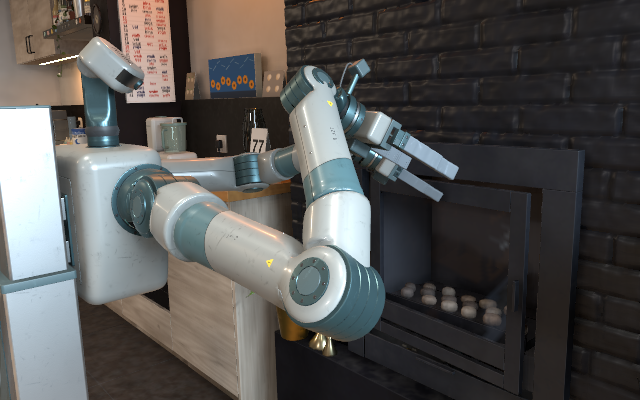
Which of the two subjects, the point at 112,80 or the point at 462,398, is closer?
the point at 112,80

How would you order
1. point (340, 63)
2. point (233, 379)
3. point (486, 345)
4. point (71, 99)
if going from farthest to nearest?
point (71, 99)
point (233, 379)
point (340, 63)
point (486, 345)

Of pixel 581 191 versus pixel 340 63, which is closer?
pixel 581 191

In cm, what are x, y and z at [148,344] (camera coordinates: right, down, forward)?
(-89.1, 75.0, 281.9)

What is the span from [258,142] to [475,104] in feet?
3.237

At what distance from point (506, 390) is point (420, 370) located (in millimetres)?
232

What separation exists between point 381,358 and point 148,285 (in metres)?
0.774

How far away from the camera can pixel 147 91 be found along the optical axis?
2756 millimetres

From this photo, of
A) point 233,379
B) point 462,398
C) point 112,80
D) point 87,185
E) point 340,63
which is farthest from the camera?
point 233,379

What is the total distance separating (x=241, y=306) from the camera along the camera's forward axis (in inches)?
79.97

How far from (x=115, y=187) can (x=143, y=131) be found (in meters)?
1.901

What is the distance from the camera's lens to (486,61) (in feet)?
4.026

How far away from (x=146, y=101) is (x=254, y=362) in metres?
1.447

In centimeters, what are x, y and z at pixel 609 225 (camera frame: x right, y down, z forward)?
(57.3, 5.0, 107.4)

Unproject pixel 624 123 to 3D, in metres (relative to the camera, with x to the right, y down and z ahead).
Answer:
(0.576, -0.145, 1.027)

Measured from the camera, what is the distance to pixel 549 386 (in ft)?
3.889

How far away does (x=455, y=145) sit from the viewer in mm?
1282

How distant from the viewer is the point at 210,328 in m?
2.196

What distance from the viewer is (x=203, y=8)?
2.730 meters

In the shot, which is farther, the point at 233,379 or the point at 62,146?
the point at 233,379

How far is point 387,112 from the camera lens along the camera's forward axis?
1472 mm

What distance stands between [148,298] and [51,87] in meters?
3.372

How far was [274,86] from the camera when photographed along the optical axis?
229.4 centimetres
